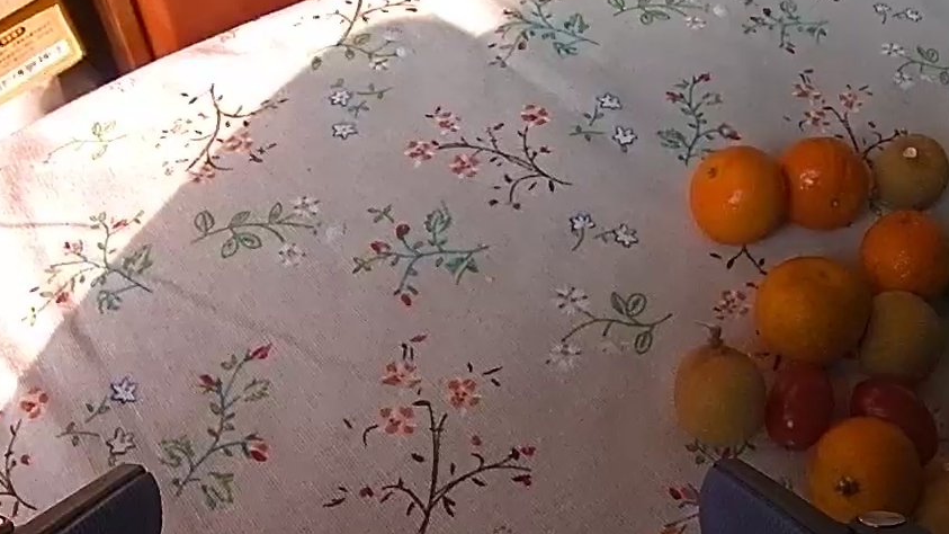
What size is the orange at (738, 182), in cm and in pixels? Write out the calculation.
Real size ≈ 3.2 cm
Endpoints: (738, 147), (738, 246)
Size in pixels = 246 - 147 = 99 px
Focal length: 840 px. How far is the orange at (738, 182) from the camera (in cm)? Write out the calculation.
Depth = focal length · real size / size in pixels = 840 · 3.2 / 99 = 27.2 cm
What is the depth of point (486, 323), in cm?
25.6
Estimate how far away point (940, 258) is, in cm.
23.3
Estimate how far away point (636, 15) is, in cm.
35.1
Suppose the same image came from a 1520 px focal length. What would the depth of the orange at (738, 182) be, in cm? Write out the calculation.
Depth = focal length · real size / size in pixels = 1520 · 3.2 / 99 = 49.1 cm
